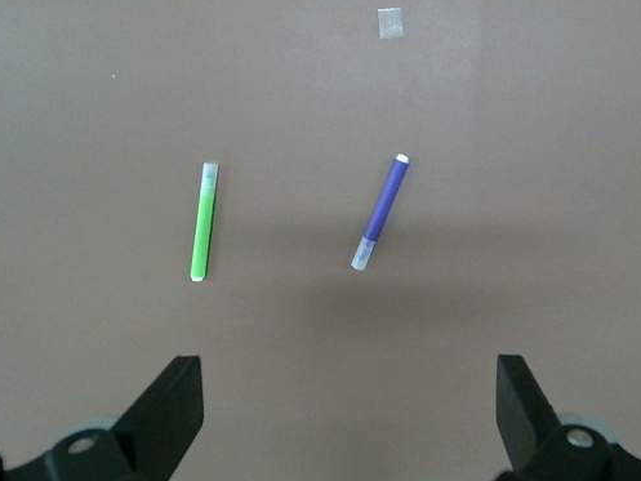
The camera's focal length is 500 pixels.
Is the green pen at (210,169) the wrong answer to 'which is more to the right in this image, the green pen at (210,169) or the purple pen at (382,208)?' yes
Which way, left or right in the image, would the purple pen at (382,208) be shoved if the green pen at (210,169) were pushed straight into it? right
